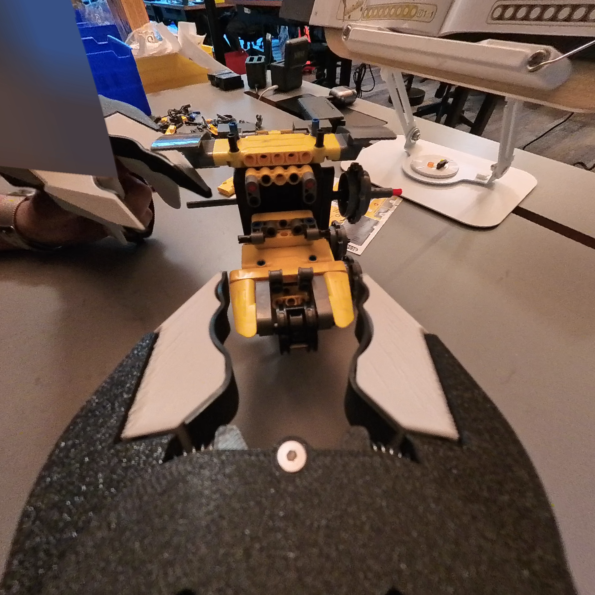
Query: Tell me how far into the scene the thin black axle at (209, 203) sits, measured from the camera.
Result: 17.4 cm
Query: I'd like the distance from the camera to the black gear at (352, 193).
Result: 15.4 cm
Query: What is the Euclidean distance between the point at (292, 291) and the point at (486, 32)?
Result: 24.5 cm
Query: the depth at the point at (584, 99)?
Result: 16.5 cm
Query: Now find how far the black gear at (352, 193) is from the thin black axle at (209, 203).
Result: 9.8 cm
